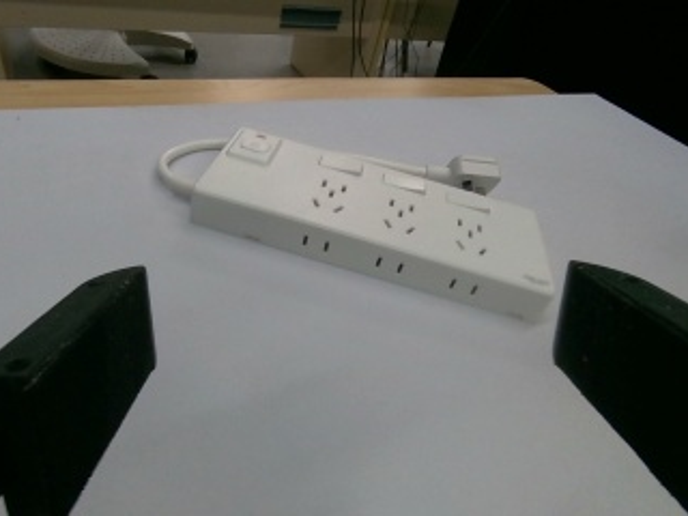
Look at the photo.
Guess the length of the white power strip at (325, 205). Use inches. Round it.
8 inches.
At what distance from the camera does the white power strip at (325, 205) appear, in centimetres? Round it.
28 centimetres.
